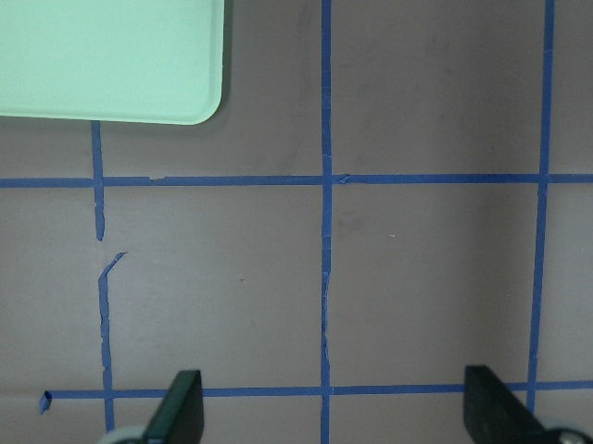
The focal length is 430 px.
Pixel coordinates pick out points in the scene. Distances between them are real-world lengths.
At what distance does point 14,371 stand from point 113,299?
14.0 cm

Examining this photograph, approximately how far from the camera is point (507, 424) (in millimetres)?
115

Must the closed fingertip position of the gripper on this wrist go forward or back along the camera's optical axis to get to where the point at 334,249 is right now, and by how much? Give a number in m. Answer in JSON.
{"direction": "forward", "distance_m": 0.309}

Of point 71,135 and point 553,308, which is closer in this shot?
point 71,135

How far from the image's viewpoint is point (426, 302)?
479 millimetres

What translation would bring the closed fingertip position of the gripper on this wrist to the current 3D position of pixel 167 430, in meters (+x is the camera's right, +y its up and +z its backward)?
(-0.046, 0.004, 0.050)

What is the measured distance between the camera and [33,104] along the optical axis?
443 millimetres

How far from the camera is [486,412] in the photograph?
12.8cm

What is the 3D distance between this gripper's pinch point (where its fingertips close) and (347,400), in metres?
0.360

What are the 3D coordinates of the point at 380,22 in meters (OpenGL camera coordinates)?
(0.086, 0.209, -0.446)

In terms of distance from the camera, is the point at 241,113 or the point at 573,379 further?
the point at 573,379

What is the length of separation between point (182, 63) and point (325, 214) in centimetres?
21.6

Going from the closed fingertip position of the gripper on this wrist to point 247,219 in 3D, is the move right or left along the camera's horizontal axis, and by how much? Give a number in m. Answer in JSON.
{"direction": "left", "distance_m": 0.066}

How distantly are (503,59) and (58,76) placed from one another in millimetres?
464

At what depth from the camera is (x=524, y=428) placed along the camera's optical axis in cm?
10.9

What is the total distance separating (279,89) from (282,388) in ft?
1.077

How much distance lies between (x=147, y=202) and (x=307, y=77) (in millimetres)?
214

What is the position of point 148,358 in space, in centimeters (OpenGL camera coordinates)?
(-16.5, -15.0, -47.7)

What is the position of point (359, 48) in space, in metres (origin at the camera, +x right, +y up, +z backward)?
(0.064, 0.183, -0.448)

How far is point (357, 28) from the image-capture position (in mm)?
446

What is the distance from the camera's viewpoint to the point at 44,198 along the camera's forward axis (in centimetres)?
45.6

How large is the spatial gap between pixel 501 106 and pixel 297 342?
0.338 m

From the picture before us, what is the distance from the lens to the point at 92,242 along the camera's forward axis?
0.462m

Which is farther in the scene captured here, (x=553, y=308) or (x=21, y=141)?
(x=553, y=308)

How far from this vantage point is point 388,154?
1.512 ft
